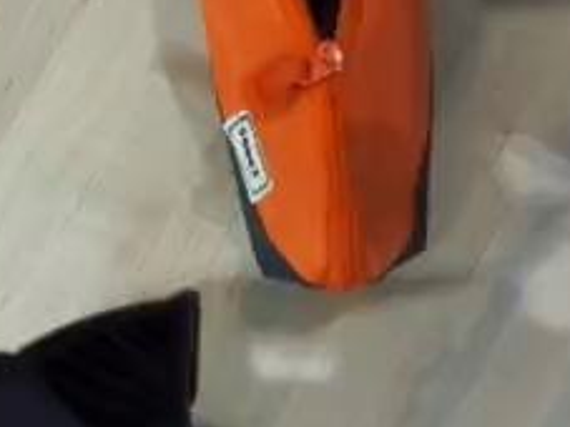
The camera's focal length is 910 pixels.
<question>what is distance of the spot at pixel (392, 378) to the camera
Report lengths in centimeters.</question>
<answer>approximately 42.2 cm</answer>
<question>Estimate depth: the spot at pixel (531, 197). Report lengths in centimeters.</question>
<answer>approximately 43.7 cm</answer>
<question>Please compute the straight-line distance between the spot at pixel (392, 378) and the spot at pixel (84, 66). Report lengths in centimeters.</question>
<answer>approximately 21.1 cm</answer>
<question>I'm trying to figure out if the spot at pixel (229, 8) or the spot at pixel (84, 66) is closer to the camera. Which?</question>
<answer>the spot at pixel (229, 8)</answer>
<question>distance camera the spot at pixel (400, 28)
Report lengths in centimeters.</question>
<answer>approximately 37.7 cm</answer>
